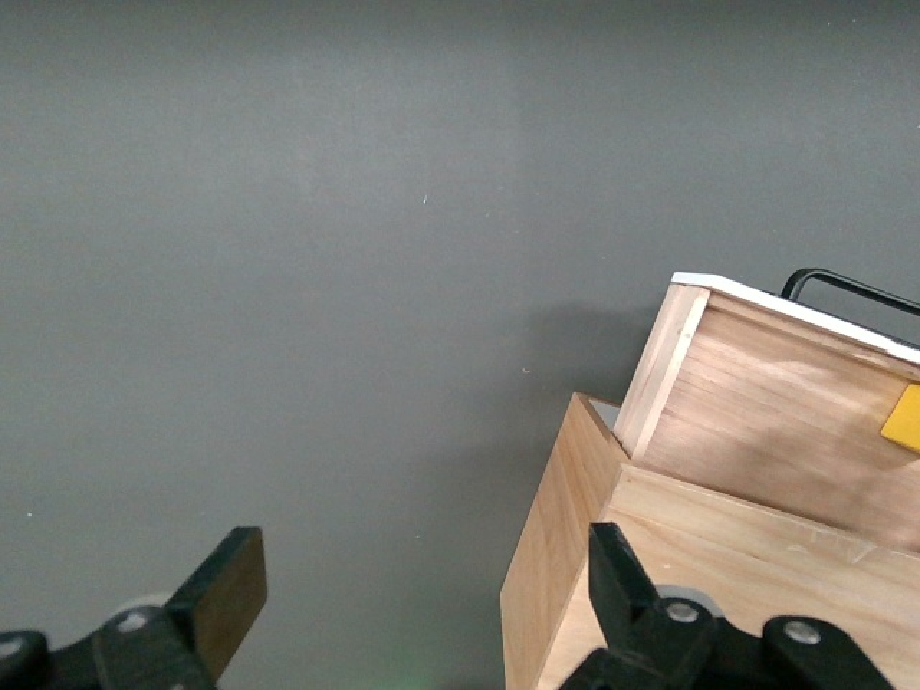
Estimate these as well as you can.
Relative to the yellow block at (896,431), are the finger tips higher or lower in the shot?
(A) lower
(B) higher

(A) lower

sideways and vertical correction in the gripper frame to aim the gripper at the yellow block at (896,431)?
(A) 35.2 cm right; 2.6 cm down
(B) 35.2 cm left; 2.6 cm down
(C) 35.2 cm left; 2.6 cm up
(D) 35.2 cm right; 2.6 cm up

(A) 35.2 cm right; 2.6 cm down

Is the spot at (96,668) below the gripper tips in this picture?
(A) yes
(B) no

(A) yes

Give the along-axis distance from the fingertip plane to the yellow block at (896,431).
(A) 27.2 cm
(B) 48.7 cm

(A) 27.2 cm

